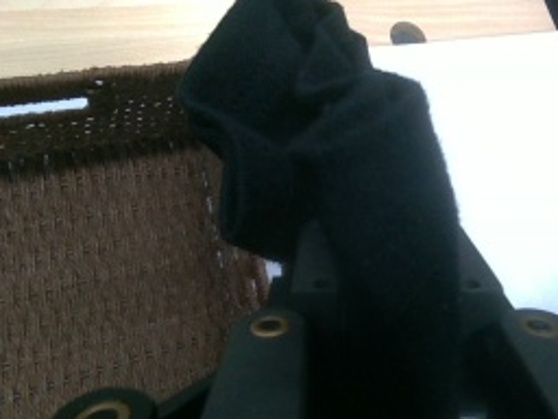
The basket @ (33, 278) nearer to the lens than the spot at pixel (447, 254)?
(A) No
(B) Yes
A
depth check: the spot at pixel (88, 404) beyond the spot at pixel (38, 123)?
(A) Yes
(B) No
B
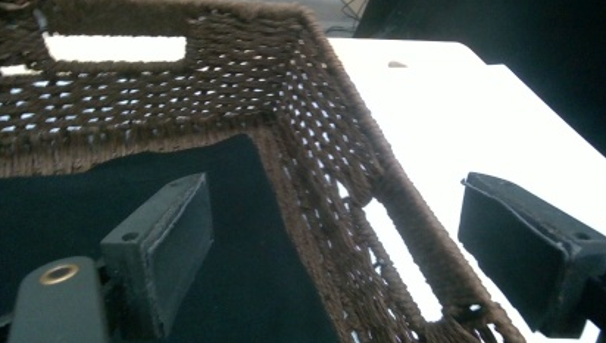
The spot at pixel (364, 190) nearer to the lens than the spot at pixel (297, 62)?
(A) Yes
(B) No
A
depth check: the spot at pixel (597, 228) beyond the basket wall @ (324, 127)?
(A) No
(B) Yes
B
